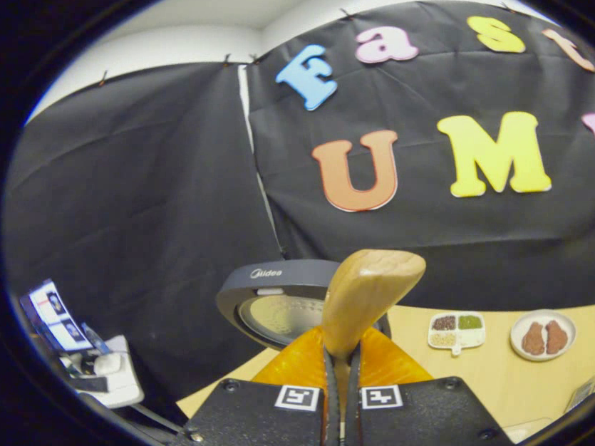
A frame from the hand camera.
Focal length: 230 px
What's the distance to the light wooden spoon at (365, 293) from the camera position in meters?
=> The z-distance from the camera to the light wooden spoon at (365, 293) is 0.080 m.
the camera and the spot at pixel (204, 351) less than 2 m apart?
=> Yep
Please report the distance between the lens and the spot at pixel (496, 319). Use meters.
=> Measured from the camera, the spot at pixel (496, 319) is 0.398 m away.
